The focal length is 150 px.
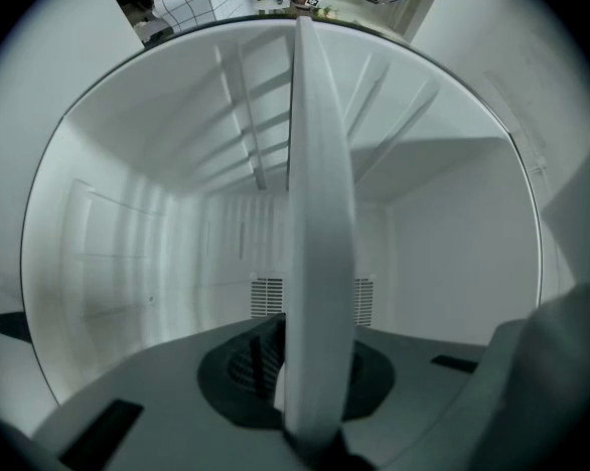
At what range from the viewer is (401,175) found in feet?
0.529

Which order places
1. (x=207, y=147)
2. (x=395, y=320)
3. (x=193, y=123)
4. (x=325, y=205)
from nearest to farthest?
1. (x=325, y=205)
2. (x=193, y=123)
3. (x=207, y=147)
4. (x=395, y=320)

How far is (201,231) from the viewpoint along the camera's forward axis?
0.736 ft

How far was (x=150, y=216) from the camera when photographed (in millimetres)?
172

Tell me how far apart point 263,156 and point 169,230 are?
0.204 m

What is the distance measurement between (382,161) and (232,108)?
0.487 ft

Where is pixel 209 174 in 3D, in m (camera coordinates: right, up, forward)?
(-0.107, 0.078, 0.171)

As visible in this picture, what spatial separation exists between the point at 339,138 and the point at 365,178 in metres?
0.131

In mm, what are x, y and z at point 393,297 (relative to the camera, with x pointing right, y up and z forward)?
(168, -104, 224)

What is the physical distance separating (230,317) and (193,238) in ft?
0.465

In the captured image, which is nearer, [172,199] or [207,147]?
[207,147]

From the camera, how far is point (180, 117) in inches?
3.24

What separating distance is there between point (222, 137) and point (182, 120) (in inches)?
1.43

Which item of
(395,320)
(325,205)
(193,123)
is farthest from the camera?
(395,320)

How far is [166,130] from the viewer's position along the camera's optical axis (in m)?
0.090

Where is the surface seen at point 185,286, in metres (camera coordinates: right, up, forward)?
(-0.179, -0.084, 0.210)

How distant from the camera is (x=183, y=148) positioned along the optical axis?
117mm

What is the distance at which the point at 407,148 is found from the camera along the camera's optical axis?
0.116 metres

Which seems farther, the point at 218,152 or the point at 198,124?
the point at 218,152

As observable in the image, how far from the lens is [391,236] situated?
0.799ft

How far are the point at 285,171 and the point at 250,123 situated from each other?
77 millimetres

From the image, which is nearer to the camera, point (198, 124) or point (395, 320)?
point (198, 124)

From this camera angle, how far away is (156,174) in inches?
5.90
